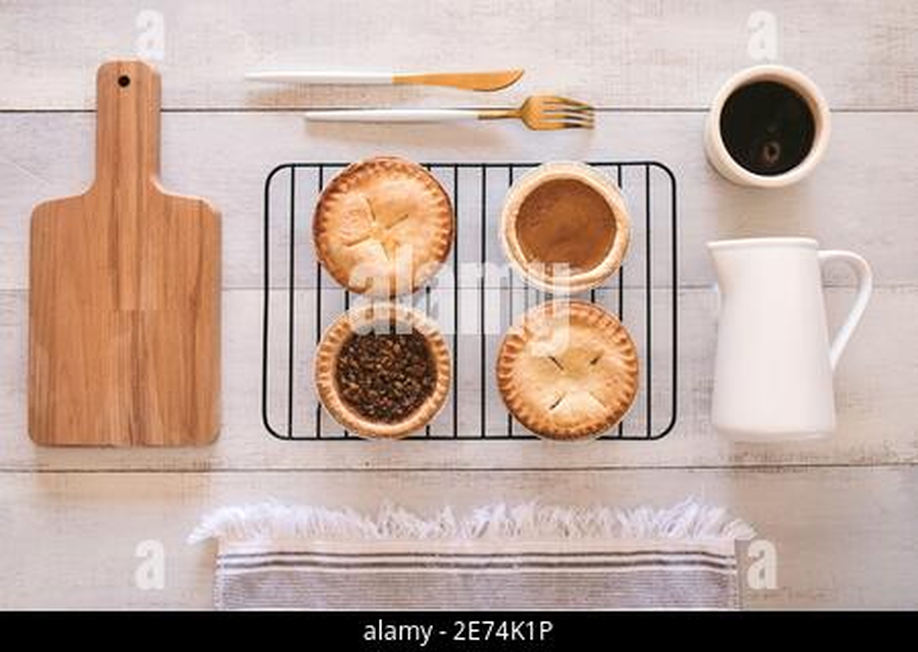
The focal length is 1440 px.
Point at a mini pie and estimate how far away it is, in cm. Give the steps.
Position in the image: (382, 227)
Edges: (321, 261), (445, 192)
Span in the image = sqrt((445 - 321)**2 + (261 - 192)**2) = 142 px
Physical span ~ 10.1 cm
Distance = focal length * physical span / span in the image = 1440 * 10.1 / 142 = 102.4 cm
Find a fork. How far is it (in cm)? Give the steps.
Position in the image: (525, 113)
Edges: (307, 115), (592, 113)
Span in the image = sqrt((592 - 307)**2 + (115 - 113)**2) = 285 px
Physical span ~ 21.0 cm
Distance = focal length * physical span / span in the image = 1440 * 21.0 / 285 = 106.1 cm
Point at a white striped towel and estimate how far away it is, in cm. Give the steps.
Position in the image: (476, 559)
Edges: (190, 538), (733, 559)
Span in the image = sqrt((733 - 190)**2 + (559 - 538)**2) = 543 px
Physical span ~ 39.9 cm
Distance = focal length * physical span / span in the image = 1440 * 39.9 / 543 = 105.8 cm
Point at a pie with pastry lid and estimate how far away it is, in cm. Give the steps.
Position in the image: (568, 369)
Edges: (498, 365), (637, 375)
Span in the image = sqrt((637 - 498)**2 + (375 - 365)**2) = 139 px
Physical span ~ 9.9 cm
Distance = focal length * physical span / span in the image = 1440 * 9.9 / 139 = 102.6 cm
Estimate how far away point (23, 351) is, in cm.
107.3
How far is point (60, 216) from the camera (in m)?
1.057
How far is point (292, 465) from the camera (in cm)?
107.0
